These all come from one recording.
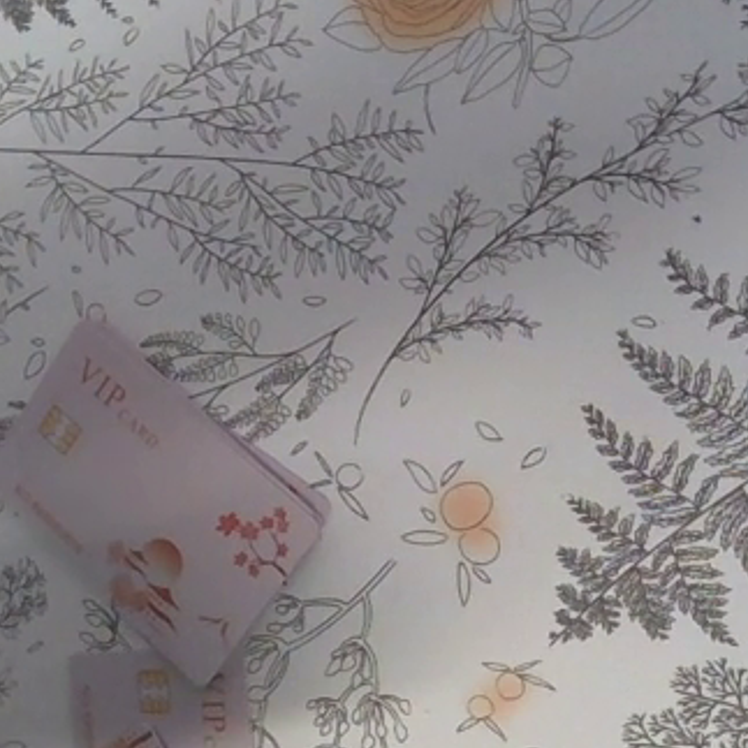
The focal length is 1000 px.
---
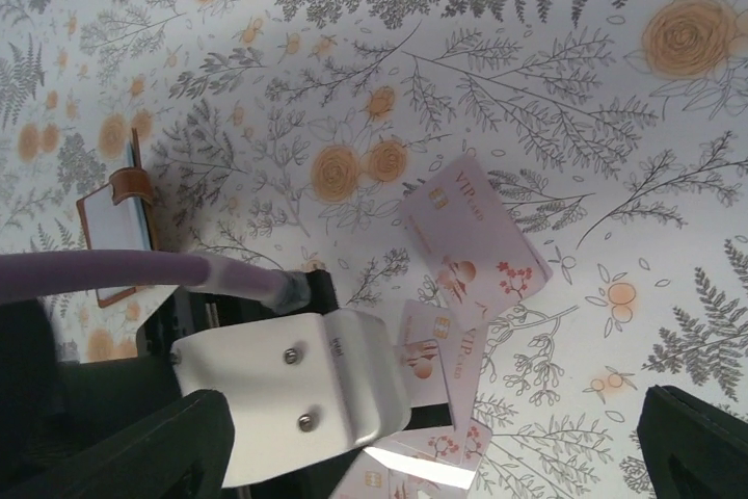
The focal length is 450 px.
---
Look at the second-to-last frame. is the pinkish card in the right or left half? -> left
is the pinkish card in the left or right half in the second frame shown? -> right
